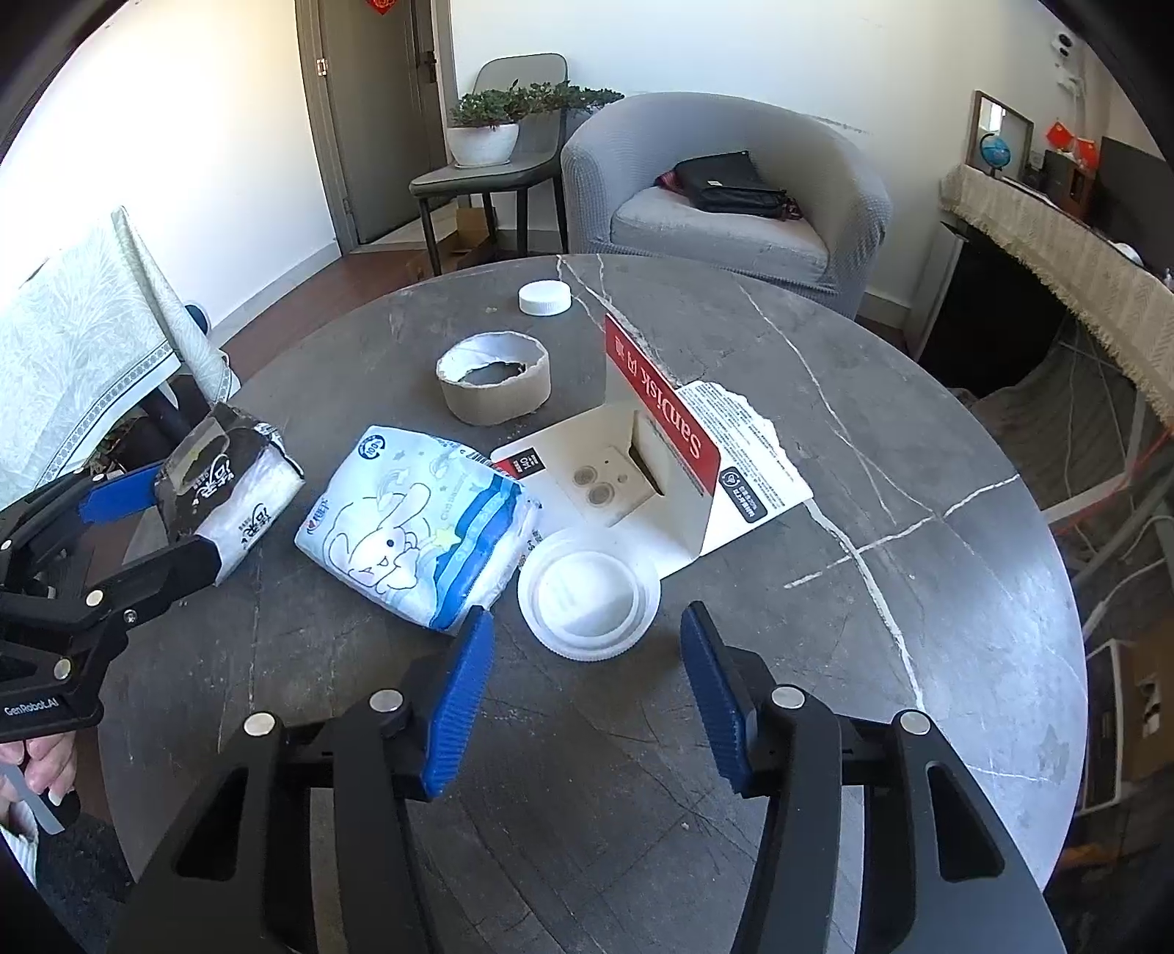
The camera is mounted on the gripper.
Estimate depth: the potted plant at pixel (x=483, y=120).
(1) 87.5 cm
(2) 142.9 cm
(1) 87.5 cm
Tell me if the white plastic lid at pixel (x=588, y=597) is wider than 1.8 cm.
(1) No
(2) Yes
(2) Yes
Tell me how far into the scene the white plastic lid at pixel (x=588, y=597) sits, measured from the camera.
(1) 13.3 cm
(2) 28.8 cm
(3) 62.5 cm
(1) 13.3 cm
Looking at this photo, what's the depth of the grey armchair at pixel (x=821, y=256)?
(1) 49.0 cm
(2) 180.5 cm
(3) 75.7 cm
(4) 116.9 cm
(3) 75.7 cm
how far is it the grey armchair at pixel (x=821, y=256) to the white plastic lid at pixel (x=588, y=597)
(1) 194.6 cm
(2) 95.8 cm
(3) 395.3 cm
(2) 95.8 cm
